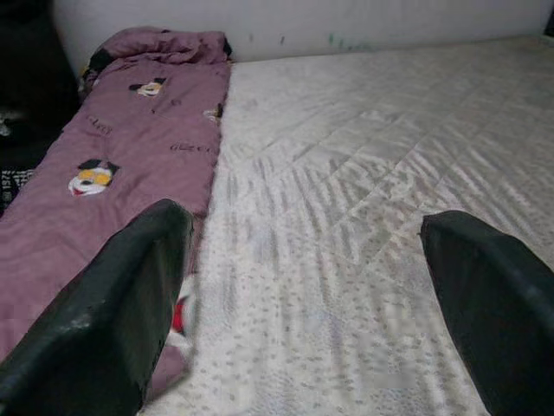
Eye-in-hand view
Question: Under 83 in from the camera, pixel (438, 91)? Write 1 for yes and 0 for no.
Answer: 1

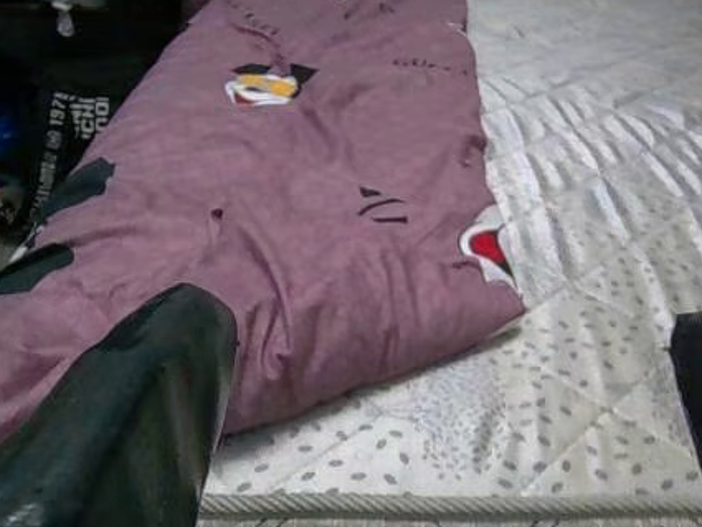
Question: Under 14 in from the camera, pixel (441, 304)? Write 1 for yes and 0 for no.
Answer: 0

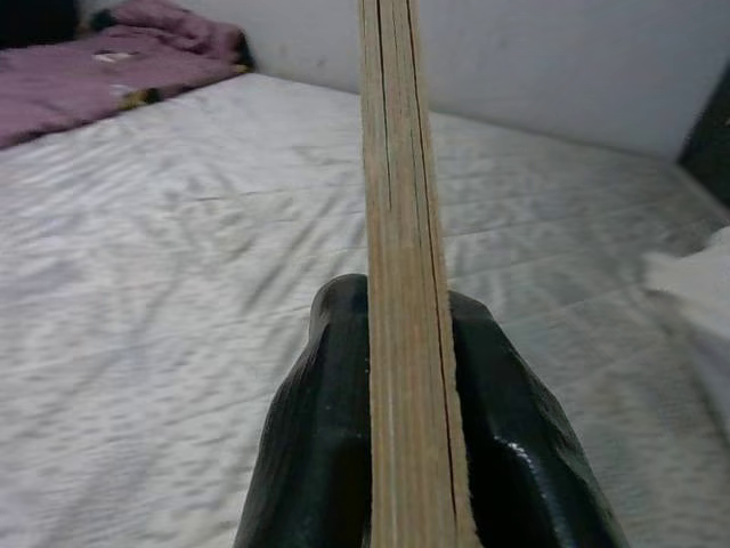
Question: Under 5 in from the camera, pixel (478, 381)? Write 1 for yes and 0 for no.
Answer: 1

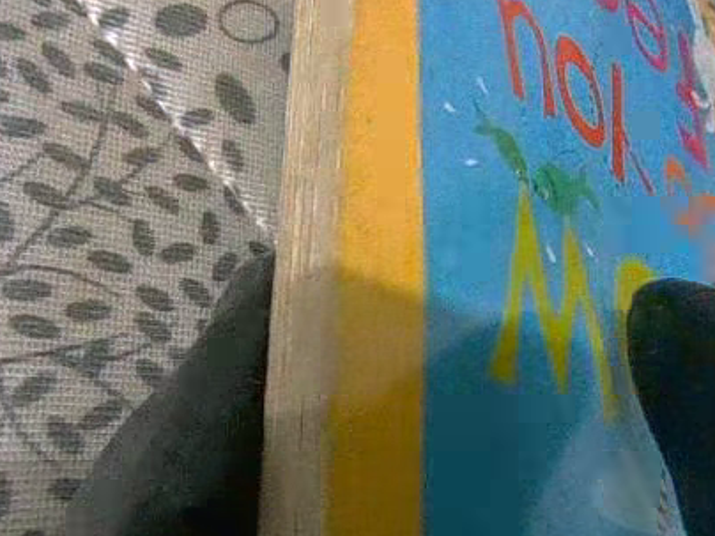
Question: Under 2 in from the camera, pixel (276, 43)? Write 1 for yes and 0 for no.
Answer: 0

